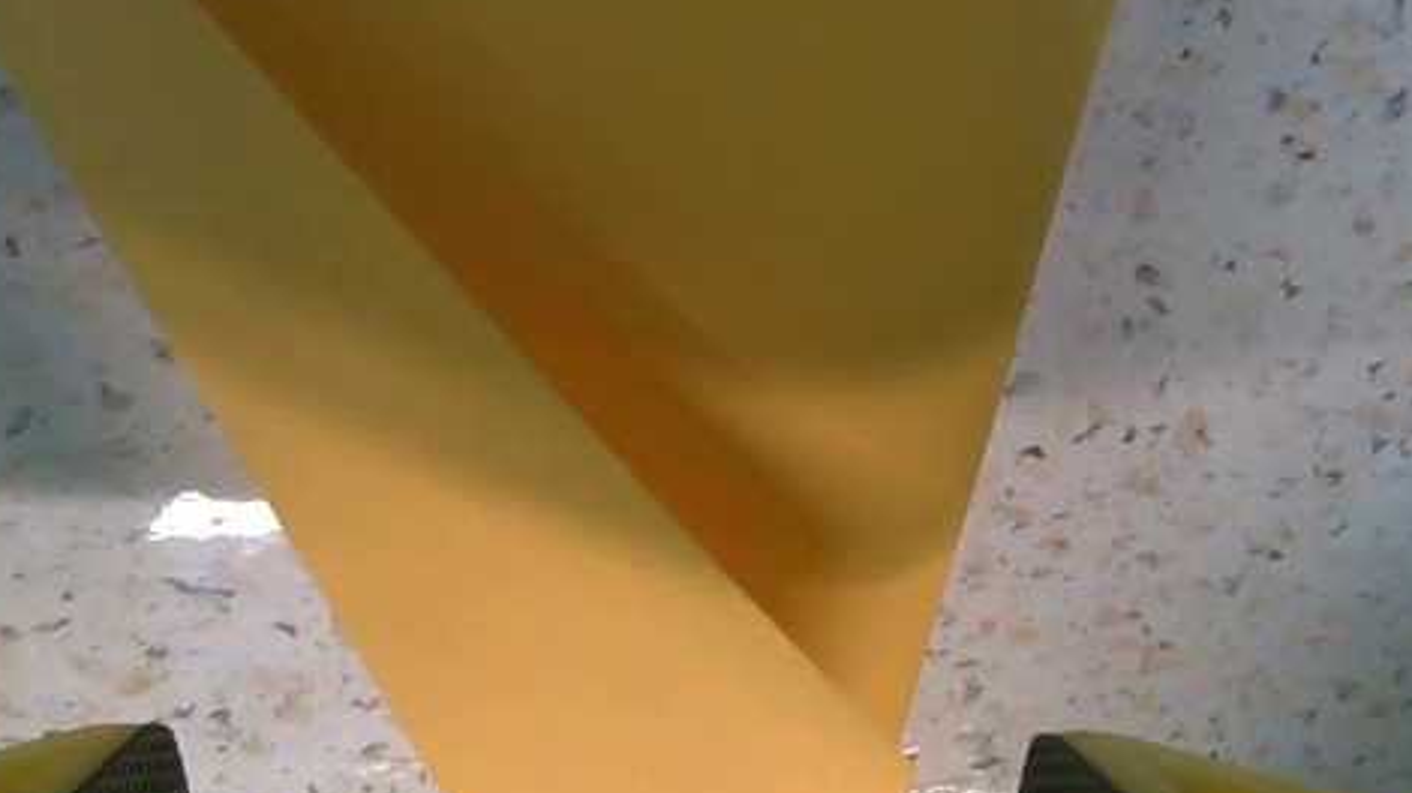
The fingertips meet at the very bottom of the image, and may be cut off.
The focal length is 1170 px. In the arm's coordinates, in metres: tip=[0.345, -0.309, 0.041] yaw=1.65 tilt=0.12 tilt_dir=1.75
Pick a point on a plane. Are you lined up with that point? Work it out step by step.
Plane: pixel (614, 388)
Going straight down, the gripper lands at: (566, 572)
Gap right in the image ≈ 0.004 m
Gap up in the image ≈ 0.024 m
Image right, in the arm's axes = (cos(yaw), sin(yaw)) = (cos(1.65), sin(1.65)) = (-0.079, 0.997)
Image up, in the arm's axes = (-sin(yaw), cos(yaw)) = (-0.997, -0.079)
Move = gap right · image right + gap up · image up = 0.004 · (-0.079, 0.997) + 0.024 · (-0.997, -0.079) = (-0.024, 0.002) m
Target = tip + move = (0.345, -0.309) + (-0.024, 0.002) = (0.321, -0.307) m
Distance to move = √((-0.024)² + 0.002²) = 0.024 m
Lined up (within 0.02 m)? 0.024 ≥ 0.02, so no
